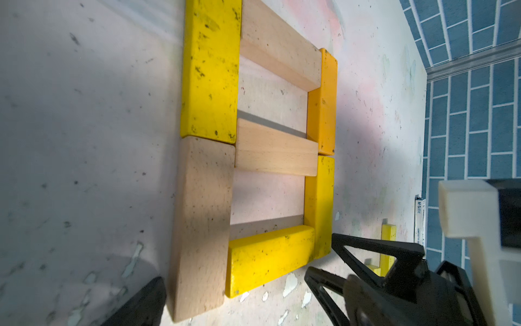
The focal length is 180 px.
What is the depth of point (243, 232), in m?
0.132
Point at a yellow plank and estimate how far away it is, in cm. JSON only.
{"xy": [321, 97], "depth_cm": 16.9}
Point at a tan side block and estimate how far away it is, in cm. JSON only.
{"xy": [205, 169], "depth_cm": 9.9}
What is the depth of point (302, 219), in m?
0.177
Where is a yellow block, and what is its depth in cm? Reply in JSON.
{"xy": [268, 255], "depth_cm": 13.1}
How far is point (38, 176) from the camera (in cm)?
7.0
